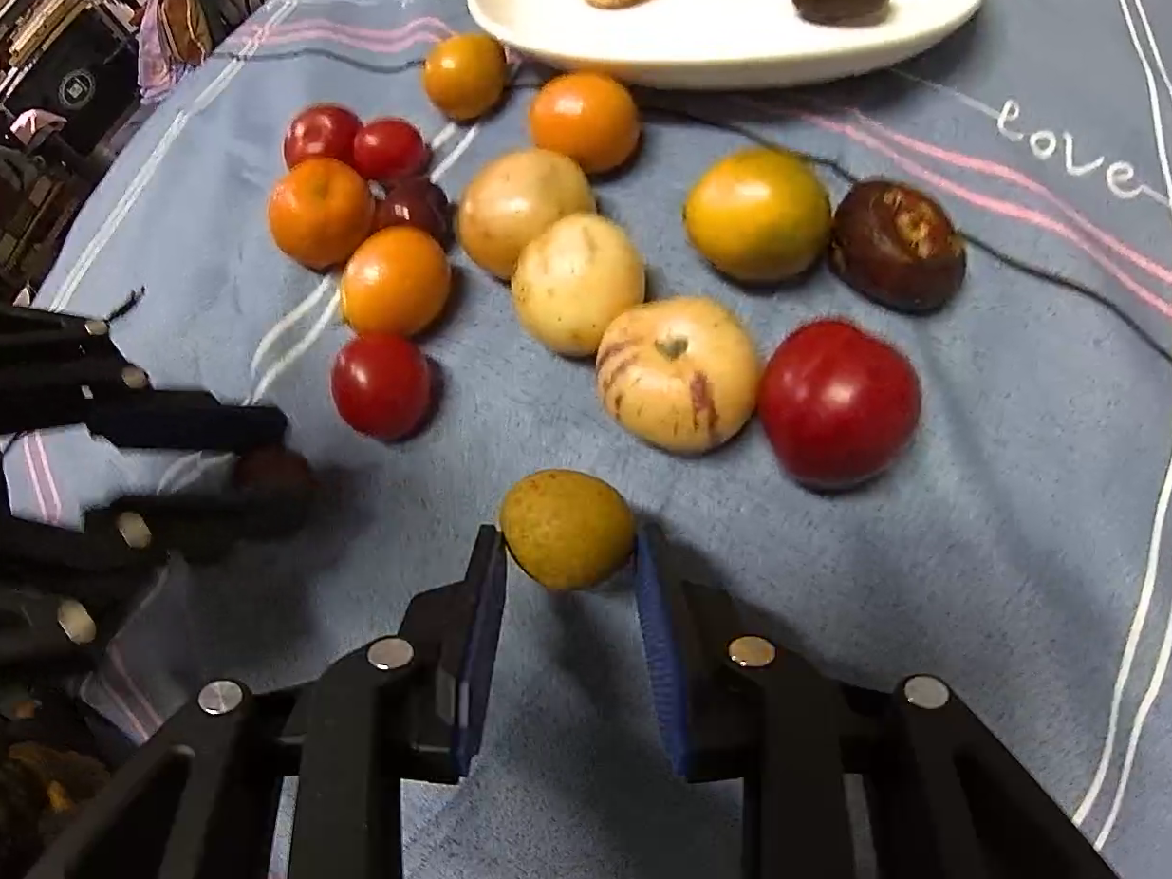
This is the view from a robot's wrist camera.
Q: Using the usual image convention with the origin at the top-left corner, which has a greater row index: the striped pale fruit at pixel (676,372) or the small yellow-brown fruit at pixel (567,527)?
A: The small yellow-brown fruit
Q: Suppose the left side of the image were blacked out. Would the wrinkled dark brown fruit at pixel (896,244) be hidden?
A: No
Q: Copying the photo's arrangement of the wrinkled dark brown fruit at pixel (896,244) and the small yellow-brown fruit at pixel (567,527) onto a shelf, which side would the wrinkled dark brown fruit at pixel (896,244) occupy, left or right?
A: Right
